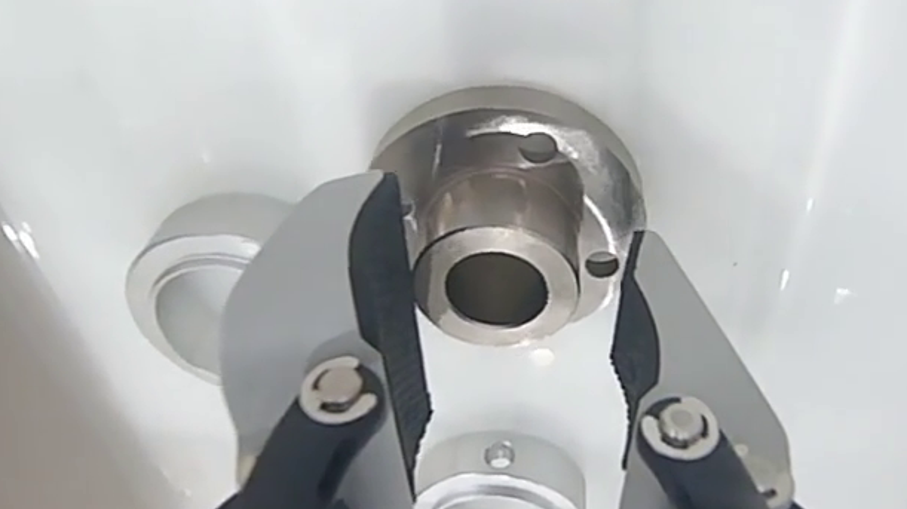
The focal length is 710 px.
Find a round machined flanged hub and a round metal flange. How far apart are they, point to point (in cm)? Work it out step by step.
Round machined flanged hub: pixel (520, 192), depth ~ 12.3 cm
Round metal flange: pixel (184, 273), depth ~ 15.4 cm
Difference across the image ~ 7.5 cm
Depth difference = 15.4 - 12.3 = 3.1 cm
Total distance = sqrt(difference across the image**2 + depth difference**2) = sqrt(7.5**2 + 3.1**2) = 8.1 cm
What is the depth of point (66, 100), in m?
0.134
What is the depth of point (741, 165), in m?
0.136
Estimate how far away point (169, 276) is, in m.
0.146
